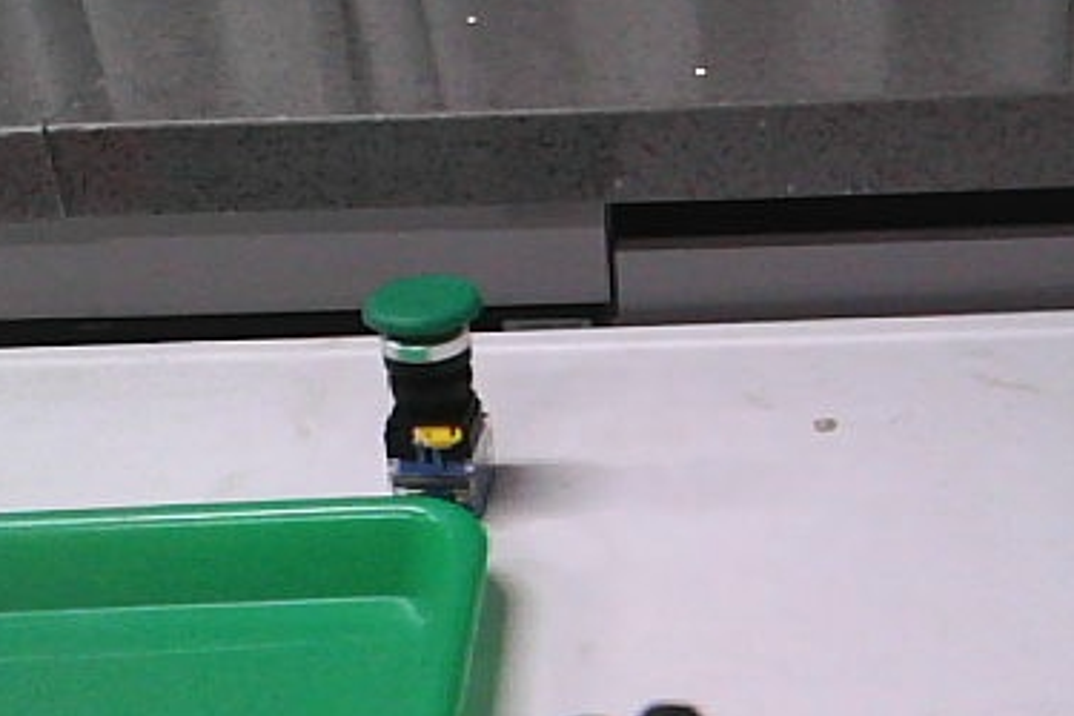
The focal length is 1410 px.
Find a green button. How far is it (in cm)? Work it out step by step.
Location: (433, 305)
Opposite edges: (365, 307), (479, 307)
Span in pixels = 479 − 365 = 114 px
Actual span ≈ 3.7 cm
Distance from the camera = focal length × actual span ÷ span in pixels = 1410 × 3.7 ÷ 114 = 45.8 cm
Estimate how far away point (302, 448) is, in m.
0.535
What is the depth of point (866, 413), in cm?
53.0
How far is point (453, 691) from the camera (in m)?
0.365
